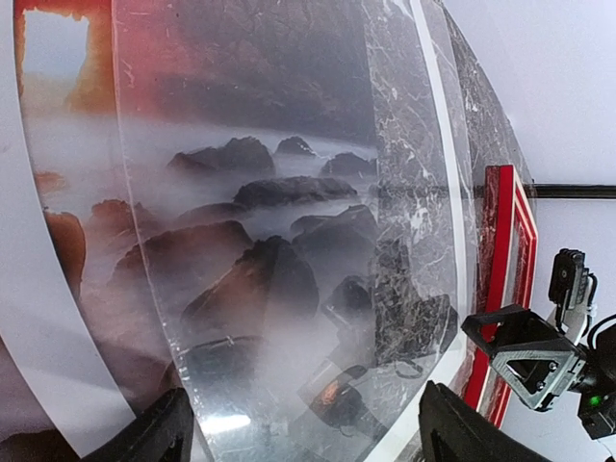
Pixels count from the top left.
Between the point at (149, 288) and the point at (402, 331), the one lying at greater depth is the point at (402, 331).
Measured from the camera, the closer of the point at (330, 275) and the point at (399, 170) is the point at (330, 275).
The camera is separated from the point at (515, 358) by 223mm.
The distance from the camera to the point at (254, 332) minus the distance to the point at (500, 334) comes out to -171mm.
